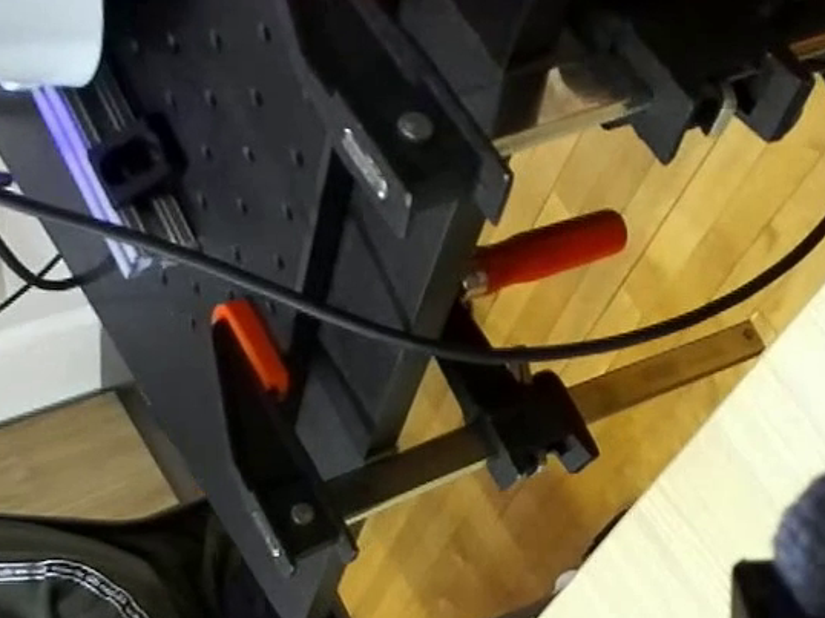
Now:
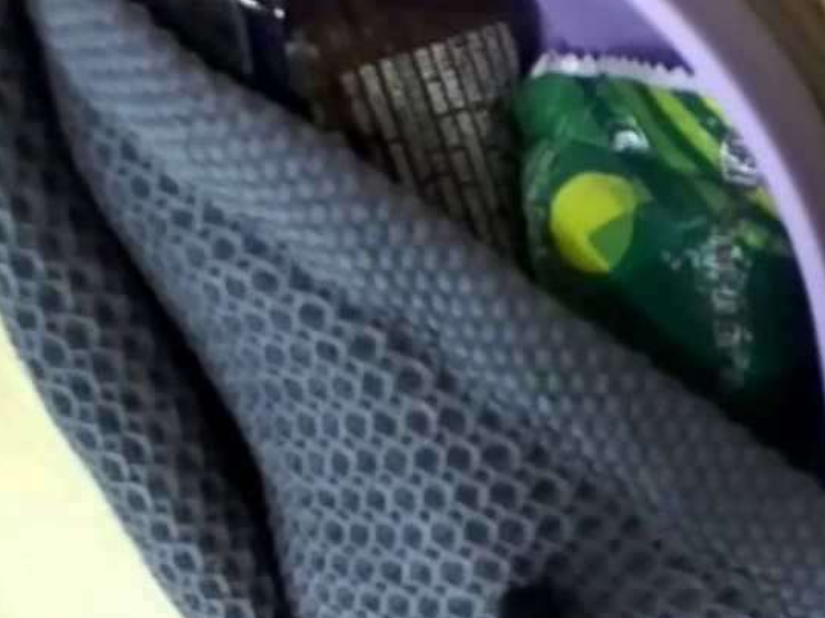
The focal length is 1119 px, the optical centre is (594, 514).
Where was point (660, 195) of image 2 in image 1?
out of view
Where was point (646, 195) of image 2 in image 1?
out of view
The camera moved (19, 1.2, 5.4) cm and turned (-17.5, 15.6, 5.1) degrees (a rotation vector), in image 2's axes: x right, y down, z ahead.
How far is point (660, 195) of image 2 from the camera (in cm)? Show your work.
Match in image 1: out of view, so can't triangulate
Depth by eye ≈ 14.7 cm
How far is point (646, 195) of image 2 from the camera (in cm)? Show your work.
Match in image 1: out of view, so can't triangulate
Depth by eye ≈ 14.8 cm
